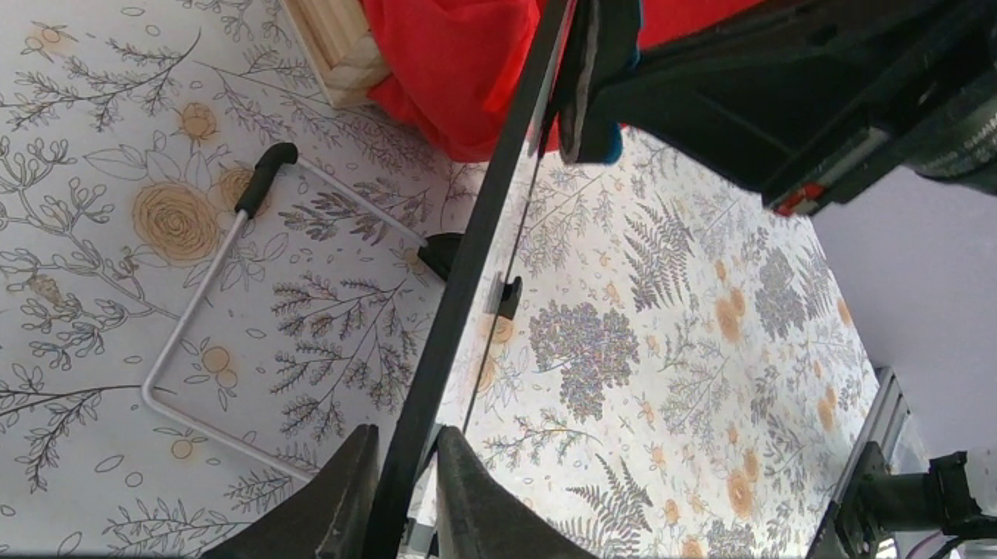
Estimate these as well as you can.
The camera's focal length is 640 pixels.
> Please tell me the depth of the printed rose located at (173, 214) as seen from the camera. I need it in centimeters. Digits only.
28.4
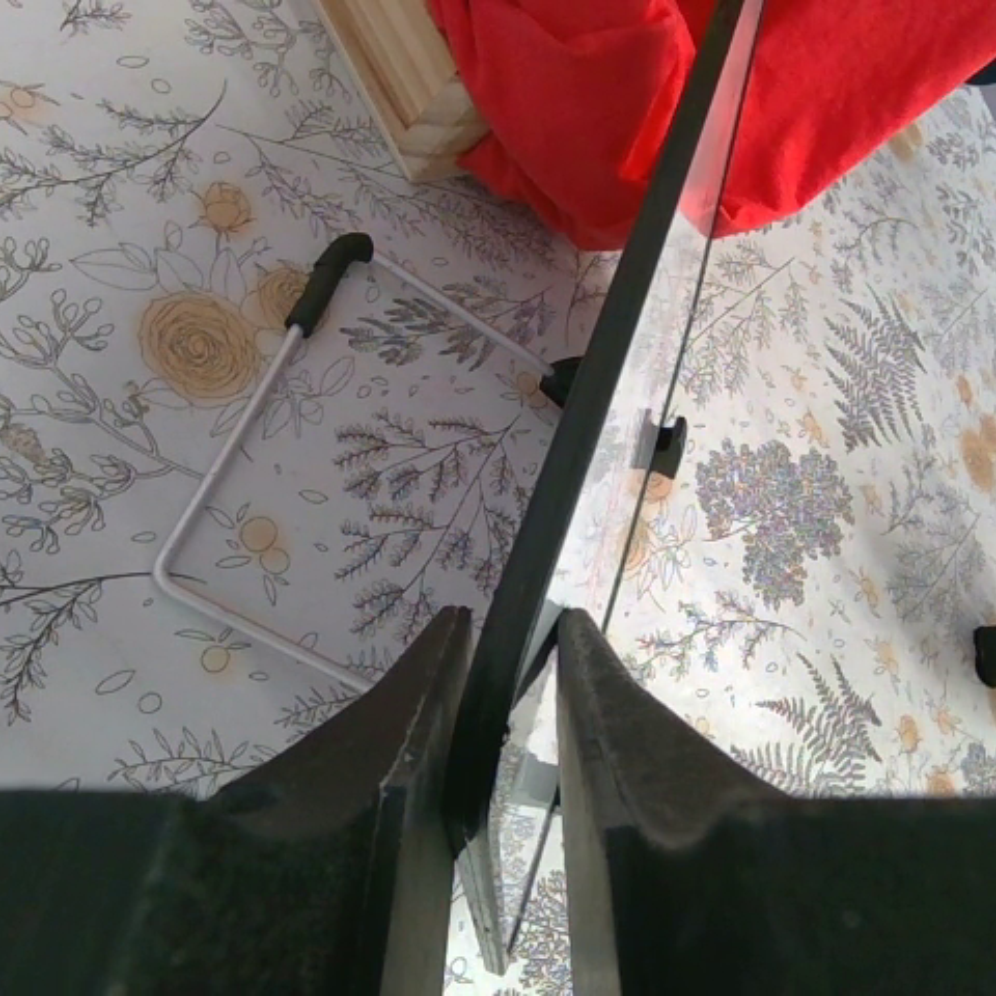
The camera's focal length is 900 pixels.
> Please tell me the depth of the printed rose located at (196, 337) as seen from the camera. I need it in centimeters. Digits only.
29.0
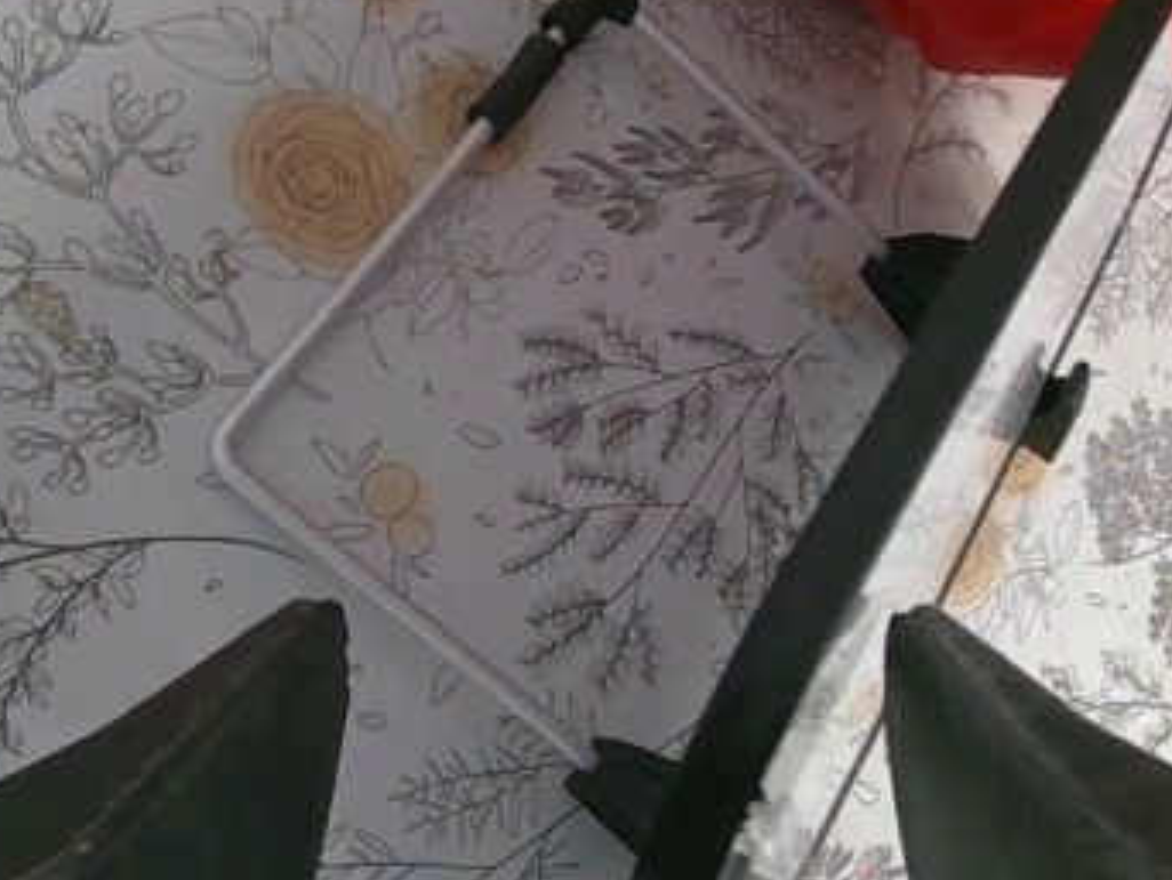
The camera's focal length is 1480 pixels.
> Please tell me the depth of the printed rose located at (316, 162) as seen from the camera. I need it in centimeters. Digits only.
29.9
